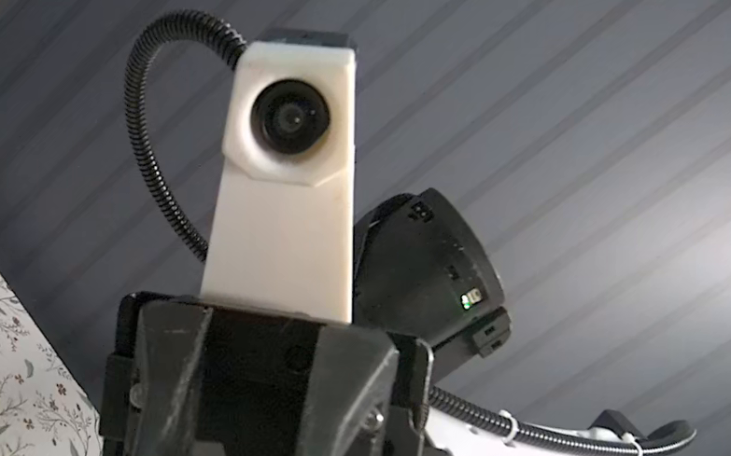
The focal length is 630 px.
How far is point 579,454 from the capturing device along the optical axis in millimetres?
405

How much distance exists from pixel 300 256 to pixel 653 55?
2.241 feet

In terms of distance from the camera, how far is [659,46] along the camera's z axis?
0.780 meters

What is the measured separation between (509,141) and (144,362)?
2.200 ft

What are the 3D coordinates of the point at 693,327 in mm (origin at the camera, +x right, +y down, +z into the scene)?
(334, 107, 795)

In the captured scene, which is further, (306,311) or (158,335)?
(306,311)

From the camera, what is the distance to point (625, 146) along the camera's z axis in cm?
78.4

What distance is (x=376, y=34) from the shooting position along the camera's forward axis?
766mm

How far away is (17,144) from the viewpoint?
74.9 centimetres

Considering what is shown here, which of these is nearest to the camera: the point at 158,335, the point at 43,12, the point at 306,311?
the point at 158,335

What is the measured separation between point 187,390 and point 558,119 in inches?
27.11

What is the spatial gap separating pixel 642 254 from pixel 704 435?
0.200m

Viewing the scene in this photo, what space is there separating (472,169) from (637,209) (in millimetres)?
171

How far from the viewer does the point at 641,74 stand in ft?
2.560

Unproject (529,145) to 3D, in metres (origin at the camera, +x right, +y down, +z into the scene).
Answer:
(0.164, -0.079, 0.779)

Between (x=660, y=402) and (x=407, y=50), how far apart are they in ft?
1.508

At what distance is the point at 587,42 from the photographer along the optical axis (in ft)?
2.549

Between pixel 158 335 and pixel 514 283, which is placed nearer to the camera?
pixel 158 335

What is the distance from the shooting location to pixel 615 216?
0.786m

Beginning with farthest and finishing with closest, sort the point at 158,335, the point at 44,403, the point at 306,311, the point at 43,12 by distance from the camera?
the point at 43,12
the point at 44,403
the point at 306,311
the point at 158,335

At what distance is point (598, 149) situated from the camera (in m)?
0.782

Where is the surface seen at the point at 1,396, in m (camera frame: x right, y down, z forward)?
(-0.363, 0.157, 0.552)
